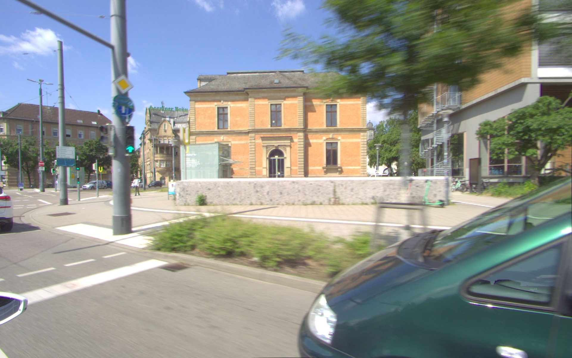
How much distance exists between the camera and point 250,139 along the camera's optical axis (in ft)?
106

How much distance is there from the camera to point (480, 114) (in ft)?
83.2

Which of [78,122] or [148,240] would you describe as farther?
[78,122]

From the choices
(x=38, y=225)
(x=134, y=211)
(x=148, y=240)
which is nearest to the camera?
(x=148, y=240)

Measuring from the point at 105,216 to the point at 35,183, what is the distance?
222 ft

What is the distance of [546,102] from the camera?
17.1 meters

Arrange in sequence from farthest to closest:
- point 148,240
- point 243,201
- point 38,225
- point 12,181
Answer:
point 12,181 → point 243,201 → point 38,225 → point 148,240

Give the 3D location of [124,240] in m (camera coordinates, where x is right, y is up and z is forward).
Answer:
(-4.38, -1.44, 7.89)

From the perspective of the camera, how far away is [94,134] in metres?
78.7

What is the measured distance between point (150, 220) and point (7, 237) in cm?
394

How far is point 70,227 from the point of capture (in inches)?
404

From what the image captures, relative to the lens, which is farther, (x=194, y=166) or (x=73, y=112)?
(x=73, y=112)

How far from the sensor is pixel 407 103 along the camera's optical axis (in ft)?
14.2

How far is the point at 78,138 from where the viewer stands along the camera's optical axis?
76.3 metres

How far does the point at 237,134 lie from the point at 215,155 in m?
9.63

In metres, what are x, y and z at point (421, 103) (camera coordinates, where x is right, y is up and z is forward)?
(2.11, 1.22, 4.59)

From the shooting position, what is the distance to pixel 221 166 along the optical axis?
24383mm

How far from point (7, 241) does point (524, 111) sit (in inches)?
999

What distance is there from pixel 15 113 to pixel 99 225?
83202 mm

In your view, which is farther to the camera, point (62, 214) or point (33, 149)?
point (33, 149)

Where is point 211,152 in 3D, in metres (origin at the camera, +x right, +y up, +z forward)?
(-6.19, 2.56, 24.24)

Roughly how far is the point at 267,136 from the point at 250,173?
4.37 meters

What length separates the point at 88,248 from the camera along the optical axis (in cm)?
705
